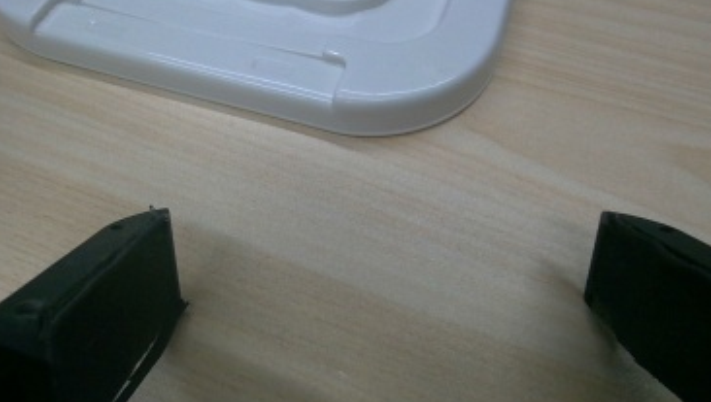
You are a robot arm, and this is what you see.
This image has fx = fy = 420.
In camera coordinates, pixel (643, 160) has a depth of 11.6 cm.
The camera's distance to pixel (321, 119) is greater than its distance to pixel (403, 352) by 2.1 cm.
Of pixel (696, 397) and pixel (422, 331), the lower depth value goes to pixel (696, 397).
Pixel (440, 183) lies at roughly 11.1 cm from the camera.
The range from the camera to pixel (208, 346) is 9.2 cm.
